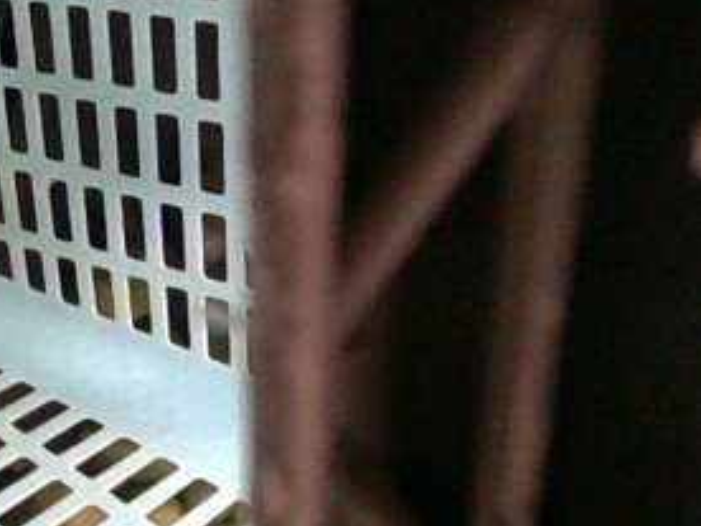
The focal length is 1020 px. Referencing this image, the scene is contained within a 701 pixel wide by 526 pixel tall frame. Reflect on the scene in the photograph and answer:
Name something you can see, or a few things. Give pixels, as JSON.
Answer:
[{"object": "brown handle", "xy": [542, 303]}]

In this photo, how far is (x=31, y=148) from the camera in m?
0.306

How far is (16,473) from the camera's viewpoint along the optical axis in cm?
27.4

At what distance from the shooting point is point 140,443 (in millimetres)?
284

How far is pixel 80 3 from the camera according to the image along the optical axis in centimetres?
27.6

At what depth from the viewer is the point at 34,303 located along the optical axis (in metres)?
0.329

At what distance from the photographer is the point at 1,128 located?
308mm

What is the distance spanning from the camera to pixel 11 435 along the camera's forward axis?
0.938 ft

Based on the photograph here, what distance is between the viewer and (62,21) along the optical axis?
281mm
